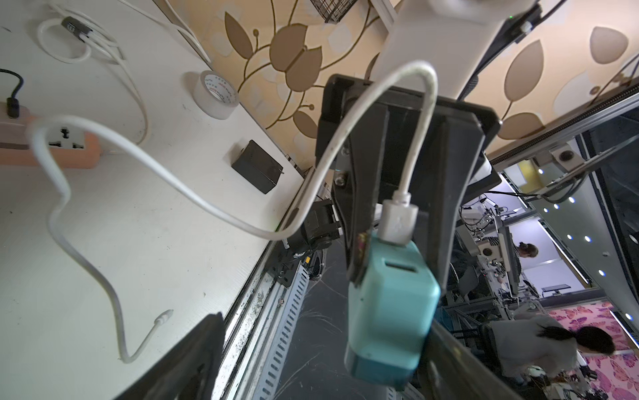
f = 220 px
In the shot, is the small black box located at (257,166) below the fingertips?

No.

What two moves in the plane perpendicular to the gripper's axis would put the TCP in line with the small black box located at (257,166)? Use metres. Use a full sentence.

Aligning the claw with the small black box located at (257,166) in the gripper's frame takes 0.137 m to the left and 0.077 m down.

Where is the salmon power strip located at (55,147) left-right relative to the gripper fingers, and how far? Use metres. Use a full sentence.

The side-to-side move that centers the gripper on the salmon power strip located at (55,147) is 0.321 m to the left.

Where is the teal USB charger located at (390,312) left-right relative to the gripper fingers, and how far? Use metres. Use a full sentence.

The side-to-side move that centers the gripper on the teal USB charger located at (390,312) is 0.025 m to the right.

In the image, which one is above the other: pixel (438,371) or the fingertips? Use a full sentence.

The fingertips appear above pixel (438,371) in the image.

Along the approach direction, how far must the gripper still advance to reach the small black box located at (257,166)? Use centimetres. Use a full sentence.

The along-axis distance from the fingertips to the small black box located at (257,166) works out to 41.7 cm.

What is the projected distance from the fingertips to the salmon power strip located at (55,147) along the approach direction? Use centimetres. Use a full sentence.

The approach depth from the fingertips to the salmon power strip located at (55,147) is about 20.7 cm.

